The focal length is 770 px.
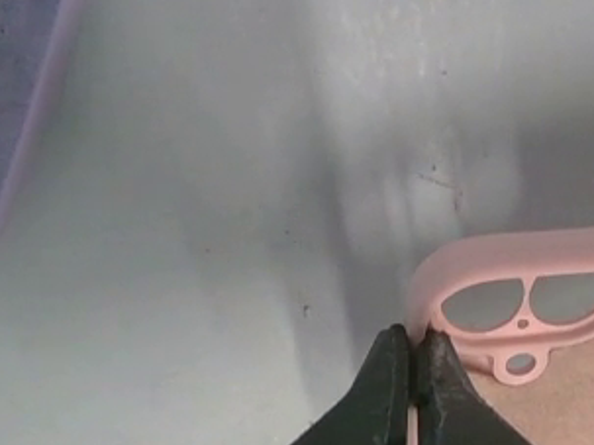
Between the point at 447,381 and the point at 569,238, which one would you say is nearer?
the point at 447,381

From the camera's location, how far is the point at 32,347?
15.8cm

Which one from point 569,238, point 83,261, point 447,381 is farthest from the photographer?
point 83,261

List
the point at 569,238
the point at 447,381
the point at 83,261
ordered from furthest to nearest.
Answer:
the point at 83,261 → the point at 569,238 → the point at 447,381

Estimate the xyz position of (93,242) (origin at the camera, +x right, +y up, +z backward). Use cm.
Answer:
(-3.8, -0.4, -15.2)

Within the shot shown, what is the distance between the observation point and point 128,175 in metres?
0.15

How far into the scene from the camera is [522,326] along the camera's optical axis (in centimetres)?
14.2

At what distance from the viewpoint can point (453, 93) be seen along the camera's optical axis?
157 millimetres

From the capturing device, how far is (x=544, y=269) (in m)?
0.13

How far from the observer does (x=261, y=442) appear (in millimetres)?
183

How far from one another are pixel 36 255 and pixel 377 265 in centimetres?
6.8

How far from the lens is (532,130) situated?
0.541 feet

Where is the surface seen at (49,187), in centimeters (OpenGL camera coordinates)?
(-4.3, 0.6, -14.5)

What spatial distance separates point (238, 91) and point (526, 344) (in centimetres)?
7.3

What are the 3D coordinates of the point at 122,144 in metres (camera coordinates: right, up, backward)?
(-0.031, 0.014, -0.145)

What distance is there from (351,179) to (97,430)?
76 mm

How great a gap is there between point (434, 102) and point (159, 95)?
0.05 metres

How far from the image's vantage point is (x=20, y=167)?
0.453 ft

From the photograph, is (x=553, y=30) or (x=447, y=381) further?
(x=553, y=30)

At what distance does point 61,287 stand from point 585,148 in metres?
0.12

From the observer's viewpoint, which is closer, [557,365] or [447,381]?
[447,381]

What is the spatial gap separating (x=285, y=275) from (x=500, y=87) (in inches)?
2.39

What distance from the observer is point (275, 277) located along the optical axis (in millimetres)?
165
